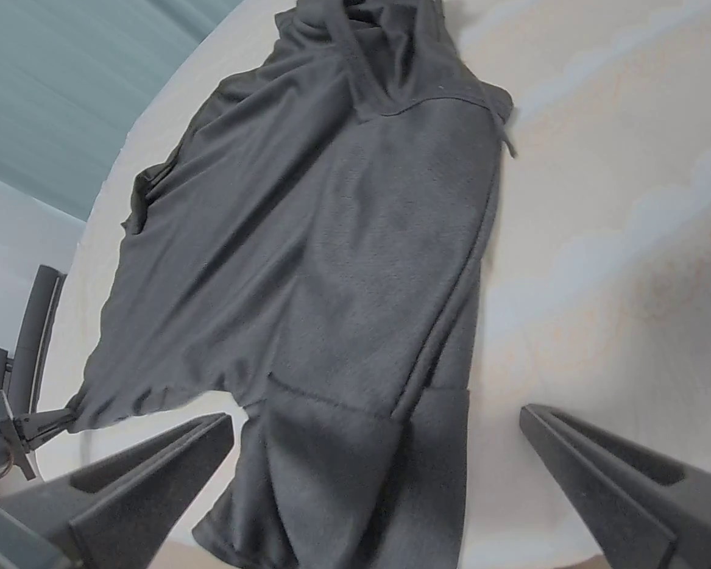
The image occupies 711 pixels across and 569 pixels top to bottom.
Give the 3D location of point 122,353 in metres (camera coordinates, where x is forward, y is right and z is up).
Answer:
(0.277, -0.237, -0.073)

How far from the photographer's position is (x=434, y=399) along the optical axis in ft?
0.308

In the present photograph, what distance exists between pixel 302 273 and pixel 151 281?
8.76 inches

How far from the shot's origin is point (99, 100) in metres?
1.316

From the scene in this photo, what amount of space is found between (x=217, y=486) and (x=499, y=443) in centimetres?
15.5

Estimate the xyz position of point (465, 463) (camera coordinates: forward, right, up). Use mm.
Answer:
(89, 34, -56)

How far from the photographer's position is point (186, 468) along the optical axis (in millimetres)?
71

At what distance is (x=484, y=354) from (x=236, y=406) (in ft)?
0.404

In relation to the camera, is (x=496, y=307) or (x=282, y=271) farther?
(x=282, y=271)

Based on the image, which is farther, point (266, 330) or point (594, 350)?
point (266, 330)

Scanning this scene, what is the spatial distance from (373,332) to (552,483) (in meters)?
0.075

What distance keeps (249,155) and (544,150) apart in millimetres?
211

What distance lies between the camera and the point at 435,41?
141mm

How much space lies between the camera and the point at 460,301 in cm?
10.1

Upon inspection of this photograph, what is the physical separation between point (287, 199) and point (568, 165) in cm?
14.7

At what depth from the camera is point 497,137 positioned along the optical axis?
11.2cm

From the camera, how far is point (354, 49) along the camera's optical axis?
15.4 centimetres

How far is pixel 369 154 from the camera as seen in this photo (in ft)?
0.471

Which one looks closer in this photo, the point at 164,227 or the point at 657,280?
the point at 657,280

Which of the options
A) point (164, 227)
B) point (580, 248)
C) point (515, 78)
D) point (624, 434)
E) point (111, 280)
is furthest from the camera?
point (111, 280)

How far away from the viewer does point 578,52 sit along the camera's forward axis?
0.336 ft

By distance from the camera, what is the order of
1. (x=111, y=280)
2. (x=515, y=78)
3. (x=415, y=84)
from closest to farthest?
(x=515, y=78) < (x=415, y=84) < (x=111, y=280)

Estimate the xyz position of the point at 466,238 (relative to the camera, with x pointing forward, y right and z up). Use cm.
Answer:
(10.5, 3.9, 1.6)
